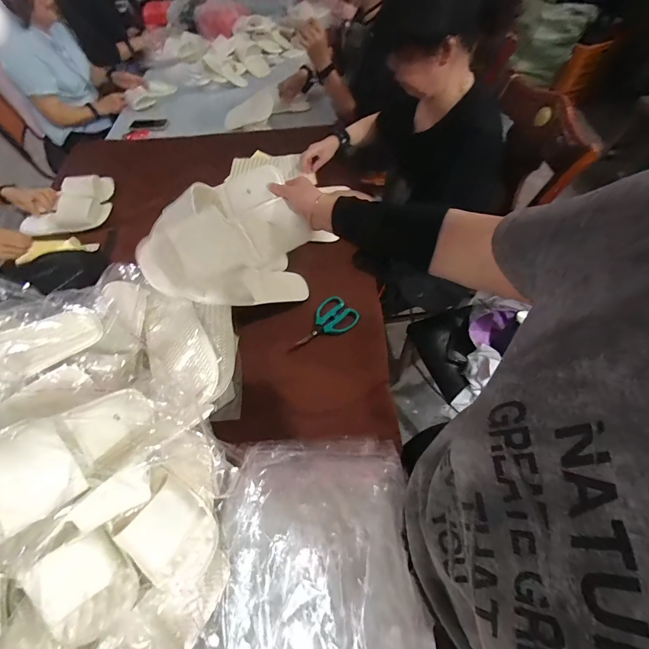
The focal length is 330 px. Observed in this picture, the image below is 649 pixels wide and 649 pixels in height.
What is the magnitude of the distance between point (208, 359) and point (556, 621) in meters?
0.524

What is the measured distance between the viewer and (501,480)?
0.245 meters

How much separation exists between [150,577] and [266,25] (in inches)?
88.04

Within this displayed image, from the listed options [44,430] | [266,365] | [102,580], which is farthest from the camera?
[266,365]

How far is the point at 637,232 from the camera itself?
0.195m

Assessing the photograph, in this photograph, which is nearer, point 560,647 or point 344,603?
point 560,647

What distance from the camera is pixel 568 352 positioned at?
0.734 feet

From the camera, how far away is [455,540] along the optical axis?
0.321m

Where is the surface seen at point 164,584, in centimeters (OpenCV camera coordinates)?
(-20.3, 32.9, 41.9)

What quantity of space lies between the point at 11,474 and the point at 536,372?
504 millimetres

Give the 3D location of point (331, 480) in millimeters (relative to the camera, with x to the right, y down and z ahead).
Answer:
(11, 241, 511)

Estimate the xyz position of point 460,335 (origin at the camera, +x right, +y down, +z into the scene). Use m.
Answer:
(0.431, 0.034, 1.046)

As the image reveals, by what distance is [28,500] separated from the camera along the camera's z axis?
13.45 inches

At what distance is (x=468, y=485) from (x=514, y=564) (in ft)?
0.182

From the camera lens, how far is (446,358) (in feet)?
3.406

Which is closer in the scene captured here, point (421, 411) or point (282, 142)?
point (282, 142)

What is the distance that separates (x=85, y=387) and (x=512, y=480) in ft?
1.843

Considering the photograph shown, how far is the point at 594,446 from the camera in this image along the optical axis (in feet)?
0.649

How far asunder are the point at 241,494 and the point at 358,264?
396 mm

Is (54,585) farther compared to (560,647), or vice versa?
(54,585)

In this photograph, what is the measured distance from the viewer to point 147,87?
61.64 inches

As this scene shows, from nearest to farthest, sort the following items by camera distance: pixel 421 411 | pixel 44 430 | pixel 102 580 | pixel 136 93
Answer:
pixel 44 430 → pixel 102 580 → pixel 421 411 → pixel 136 93

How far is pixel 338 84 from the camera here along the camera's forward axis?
119.2cm
